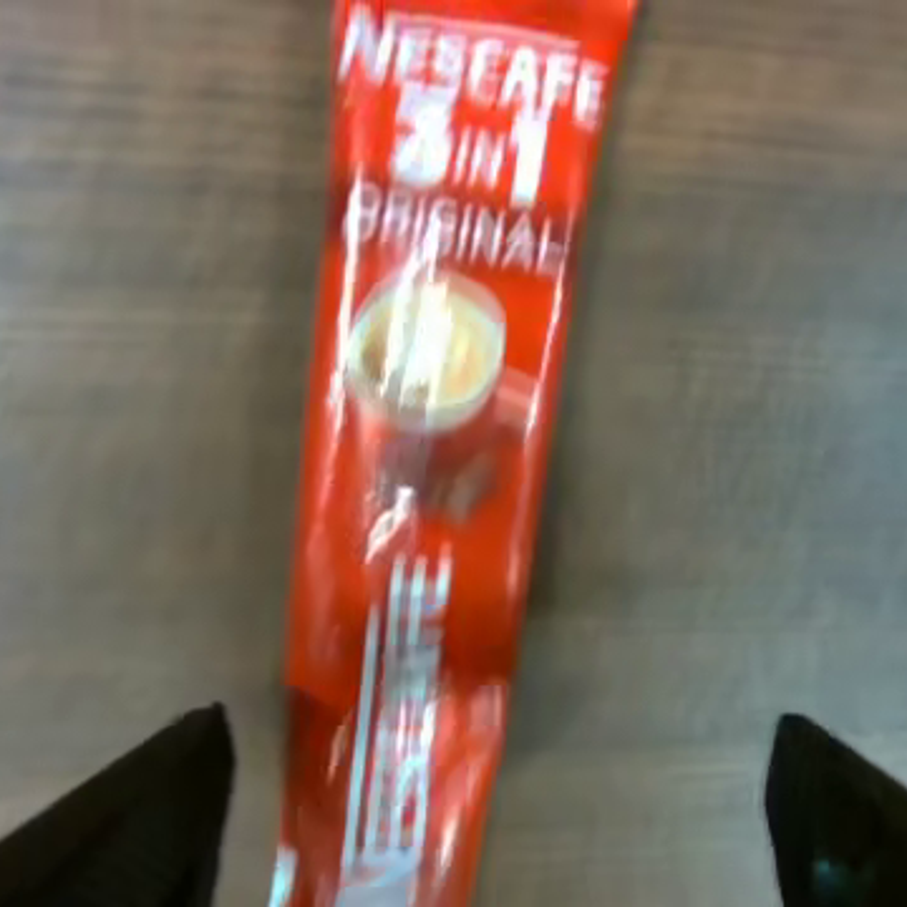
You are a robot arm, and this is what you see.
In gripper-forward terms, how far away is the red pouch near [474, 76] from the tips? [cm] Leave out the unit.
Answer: 3
